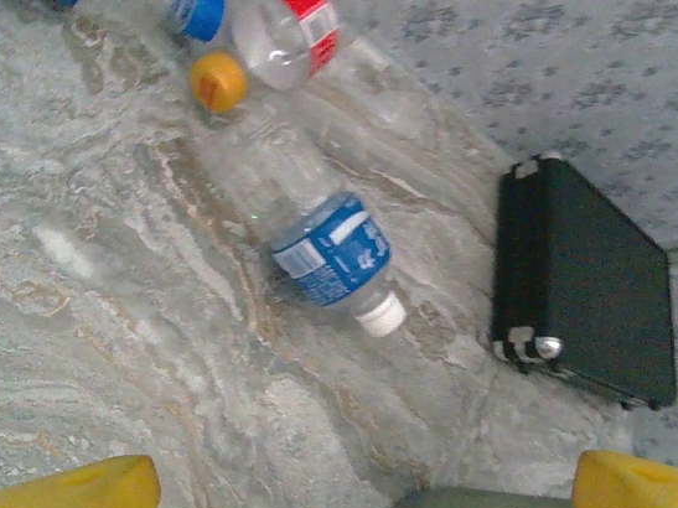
how far left-right is the orange cap at (220, 82) relative to the hand 0.080 m to the left
Is the orange cap at (220, 82) beyond where the jaws end up after a 0.15 m advance along their pointing direction? (yes/no) Yes
Should the end effector go left or right so it's aligned with the black case at (586, 279)? Right
Left or right of the claw is the red-labelled bottle at (283, 36)? Left
Vertical offset of the orange cap at (220, 82) w.r.t. gripper axis, end-effector frame. 0.064 m up
how far till the fingertips are even with the black case at (586, 279) About 0.363 m
find the forward offset of the red-labelled bottle at (283, 36) from the fingertips along the tool axis About 0.258 m
